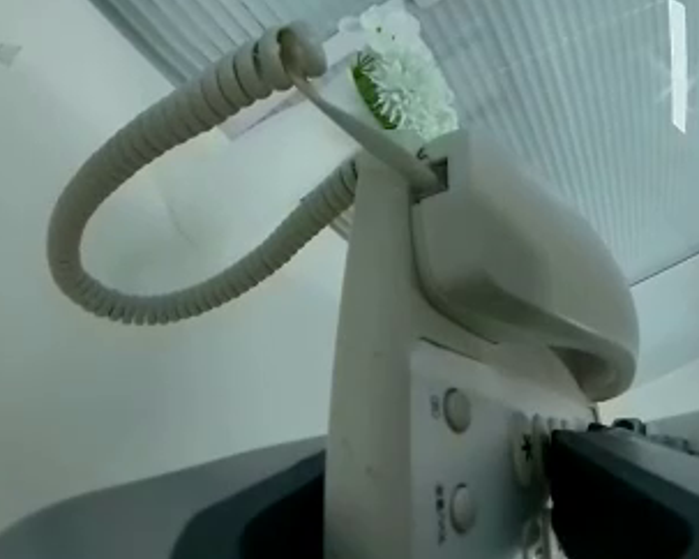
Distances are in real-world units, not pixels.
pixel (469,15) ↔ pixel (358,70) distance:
26cm
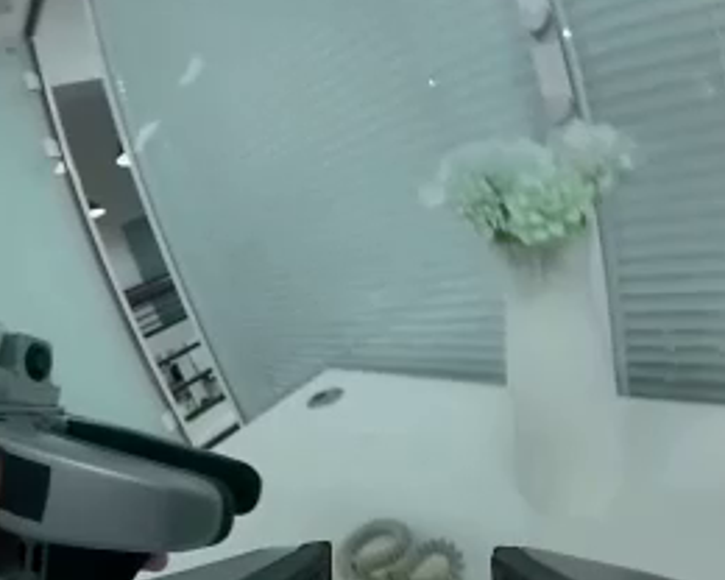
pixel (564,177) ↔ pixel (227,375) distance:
106cm
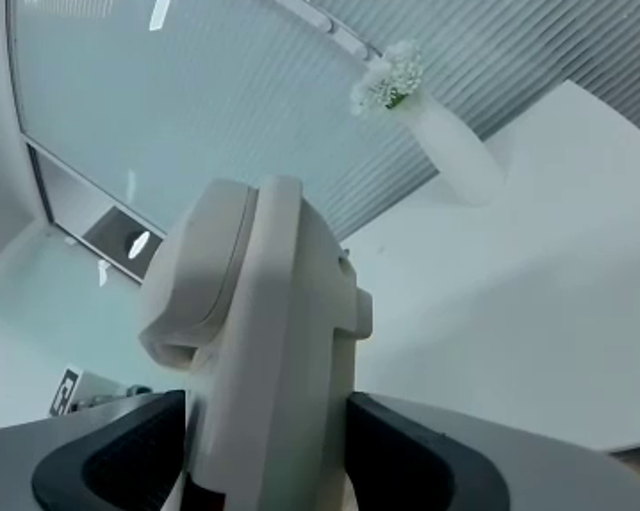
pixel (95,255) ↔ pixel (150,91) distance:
149cm
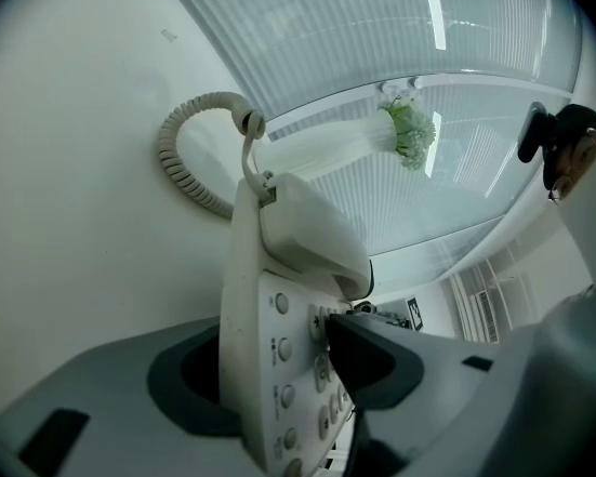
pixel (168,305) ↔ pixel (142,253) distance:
4cm
